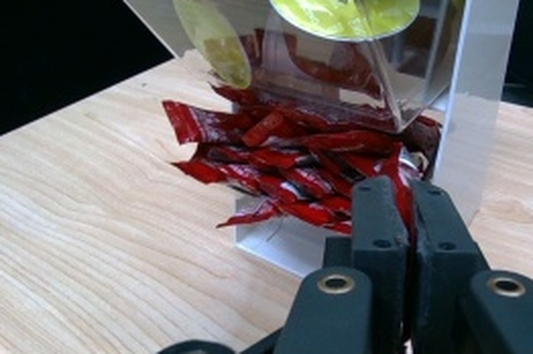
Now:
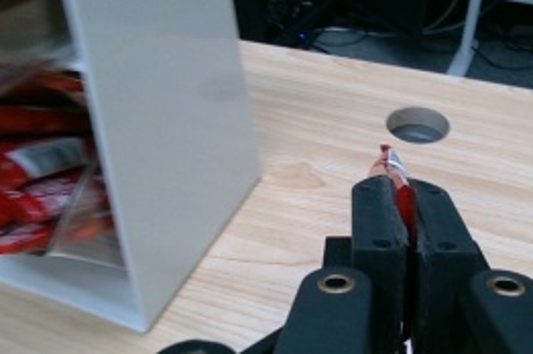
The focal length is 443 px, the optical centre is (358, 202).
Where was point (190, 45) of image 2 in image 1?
[485, 96]
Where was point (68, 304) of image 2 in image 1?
hidden
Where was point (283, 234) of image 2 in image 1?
[509, 261]
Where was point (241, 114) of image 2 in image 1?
[486, 153]
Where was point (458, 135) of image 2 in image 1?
out of view
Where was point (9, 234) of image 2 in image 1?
hidden
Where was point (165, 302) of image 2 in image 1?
hidden
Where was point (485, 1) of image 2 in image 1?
out of view
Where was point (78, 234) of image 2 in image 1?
hidden
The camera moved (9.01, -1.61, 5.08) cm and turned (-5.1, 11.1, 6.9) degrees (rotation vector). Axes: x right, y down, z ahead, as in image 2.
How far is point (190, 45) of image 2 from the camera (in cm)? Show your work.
In image 1: (485, 96)
Lens distortion: small
With the camera's turn undone = (485, 96) rotated by (5.1, -11.1, -6.9) degrees = (382, 48)
Shift in x = 382 - 190 = 192 px
Pixels from centre = 382 - 358 = 24 px
Depth = (focal length · move right - pixels from centre · move ahead) / shift = (443 · 9.01 - 24 · 5.08) / 192 = (3991.43 - 121.92) / 192 = 3869.51 / 192 = 20.2 cm
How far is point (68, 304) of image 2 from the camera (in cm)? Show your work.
In image 1: hidden, so can't triangulate
Depth by eye ≈ 23.0 cm
